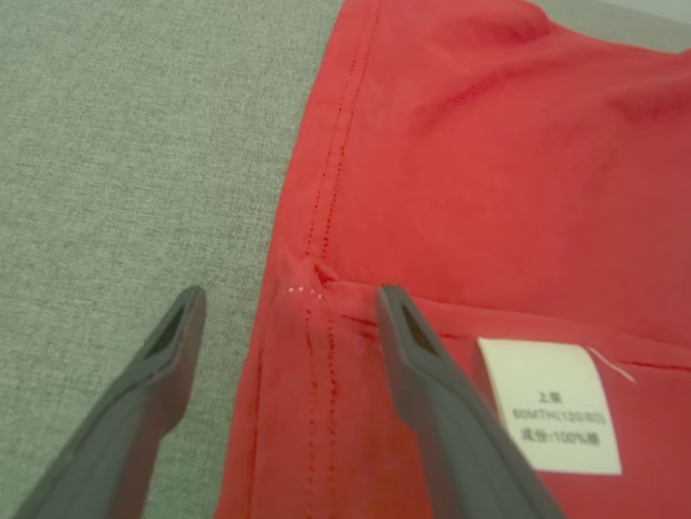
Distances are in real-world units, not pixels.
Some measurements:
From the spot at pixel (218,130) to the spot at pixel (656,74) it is 18.5 cm.
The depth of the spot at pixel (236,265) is 12.3 cm.
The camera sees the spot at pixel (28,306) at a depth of 10.7 cm.
